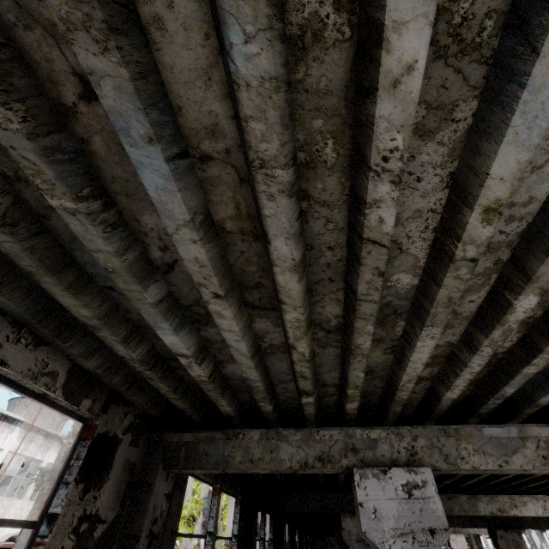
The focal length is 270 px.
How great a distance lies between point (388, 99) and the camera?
1031 millimetres

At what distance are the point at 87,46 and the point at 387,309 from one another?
2.26 meters

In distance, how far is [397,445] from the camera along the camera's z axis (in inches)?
127

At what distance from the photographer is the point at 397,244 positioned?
1.73m

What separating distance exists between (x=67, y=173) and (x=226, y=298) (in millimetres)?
1109

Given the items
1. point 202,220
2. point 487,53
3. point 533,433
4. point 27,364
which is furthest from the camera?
point 533,433

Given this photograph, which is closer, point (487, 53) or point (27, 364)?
point (487, 53)

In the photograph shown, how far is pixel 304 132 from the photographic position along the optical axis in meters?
1.27

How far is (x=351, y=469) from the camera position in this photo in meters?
3.20

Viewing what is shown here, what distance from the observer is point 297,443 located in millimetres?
3381

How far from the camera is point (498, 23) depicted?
1.00 metres

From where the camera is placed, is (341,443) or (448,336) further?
(341,443)

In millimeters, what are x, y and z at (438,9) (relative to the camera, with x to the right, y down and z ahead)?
(583, -939, 974)

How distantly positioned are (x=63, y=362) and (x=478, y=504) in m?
9.95

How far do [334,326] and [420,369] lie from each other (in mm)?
969

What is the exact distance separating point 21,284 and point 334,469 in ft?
11.8

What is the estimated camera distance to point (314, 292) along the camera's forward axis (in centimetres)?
208

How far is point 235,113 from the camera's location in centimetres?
118

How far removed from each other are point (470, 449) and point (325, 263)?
3052 mm

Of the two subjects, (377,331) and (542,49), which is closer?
(542,49)

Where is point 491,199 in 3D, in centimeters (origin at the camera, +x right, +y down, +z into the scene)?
(104, -36, 131)

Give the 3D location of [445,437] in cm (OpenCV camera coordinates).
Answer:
(199, 189, 319)

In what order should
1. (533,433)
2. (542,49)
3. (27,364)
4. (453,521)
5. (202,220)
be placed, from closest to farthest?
(542,49) < (202,220) < (27,364) < (533,433) < (453,521)
